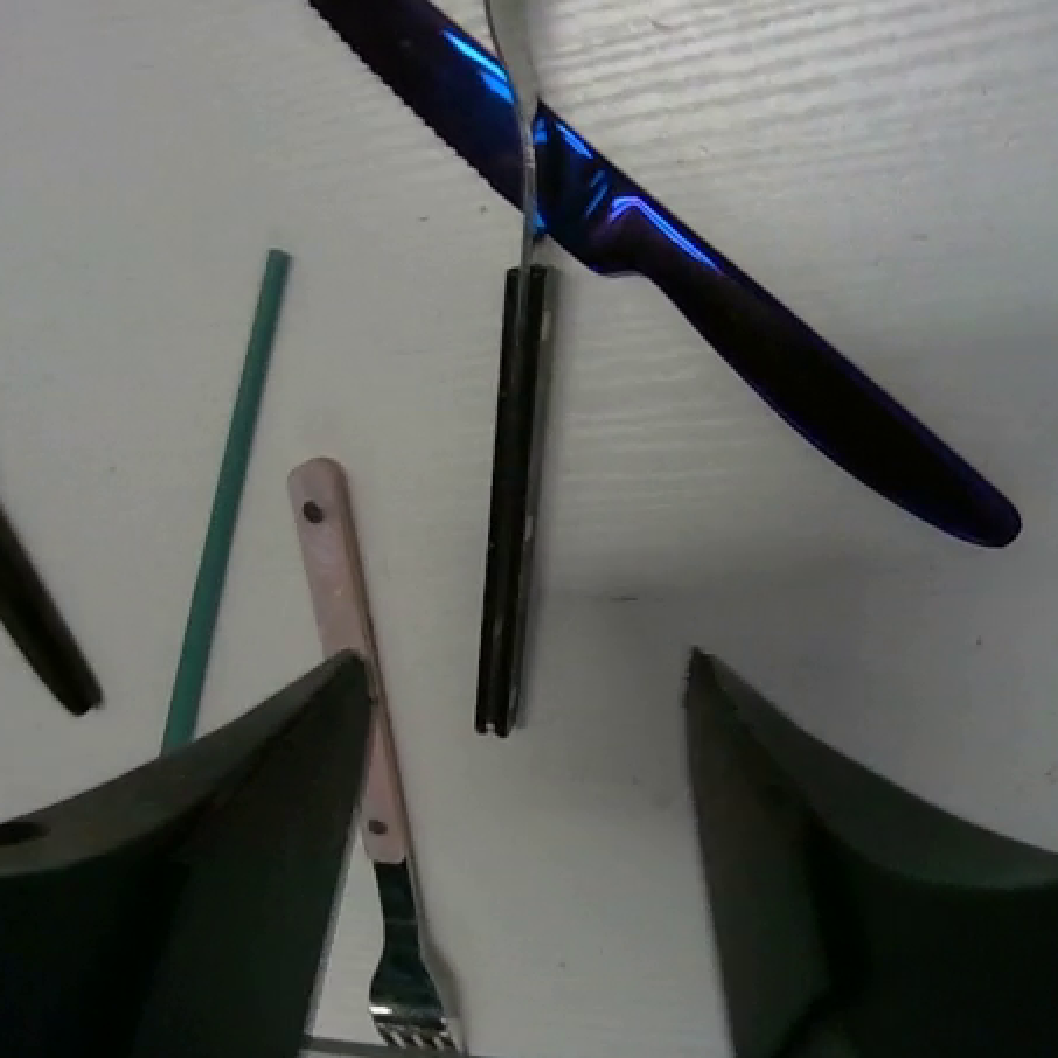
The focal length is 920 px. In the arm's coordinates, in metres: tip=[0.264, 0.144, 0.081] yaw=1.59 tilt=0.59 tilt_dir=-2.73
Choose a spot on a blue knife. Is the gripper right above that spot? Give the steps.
Blue knife: pixel (599, 216)
Going straight down, the gripper lands at: (616, 545)
Error right in the picture ≈ -0.006 m
Error up in the picture ≈ 0.072 m
Picture right, in the arm's axes = (cos(yaw), sin(yaw)) = (cos(1.59), sin(1.59)) = (-0.019, 1.000)
Picture up, in the arm's axes = (-sin(yaw), cos(yaw)) = (-1.000, -0.019)
Move = error right * picture right + error up * picture up = -0.006 * (-0.019, 1.000) + 0.072 * (-1.000, -0.019) = (-0.072, -0.007) m
New position = tip + move = (0.264, 0.144) + (-0.072, -0.007) = (0.192, 0.137) m
Distance to move = sqrt((-0.072)^2 + (-0.007)^2) = 0.072 m
Lined up (within 0.02 m)? 0.072 >= 0.02, so no
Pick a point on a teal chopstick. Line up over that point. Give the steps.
Teal chopstick: pixel (276, 267)
Going straight down, the gripper lands at: (616, 545)
Error right in the picture ≈ -0.081 m
Error up in the picture ≈ 0.061 m
Picture right, in the arm's axes = (cos(yaw), sin(yaw)) = (cos(1.59), sin(1.59)) = (-0.019, 1.000)
Picture up, in the arm's axes = (-sin(yaw), cos(yaw)) = (-1.000, -0.019)
Move = error right * picture right + error up * picture up = -0.081 * (-0.019, 1.000) + 0.061 * (-1.000, -0.019) = (-0.059, -0.082) m
New position = tip + move = (0.264, 0.144) + (-0.059, -0.082) = (0.205, 0.062) m
Distance to move = sqrt((-0.059)^2 + (-0.082)^2) = 0.101 m
Already lined up (within 0.02 m)? 0.101 >= 0.02, so no
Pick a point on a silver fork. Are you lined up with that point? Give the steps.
Silver fork: pixel (407, 1003)
Going straight down, the gripper lands at: (616, 545)
Error right in the picture ≈ -0.062 m
Error up in the picture ≈ -0.156 m
Picture right, in the arm's axes = (cos(yaw), sin(yaw)) = (cos(1.59), sin(1.59)) = (-0.019, 1.000)
Picture up, in the arm's axes = (-sin(yaw), cos(yaw)) = (-1.000, -0.019)
Move = error right * picture right + error up * picture up = -0.062 * (-0.019, 1.000) + (-0.156) * (-1.000, -0.019) = (0.157, -0.059) m
New position = tip + move = (0.264, 0.144) + (0.157, -0.059) = (0.421, 0.085) m
Distance to move = sqrt(0.157^2 + (-0.059)^2) = 0.168 m
Lined up (within 0.02 m)? 0.168 >= 0.02, so no
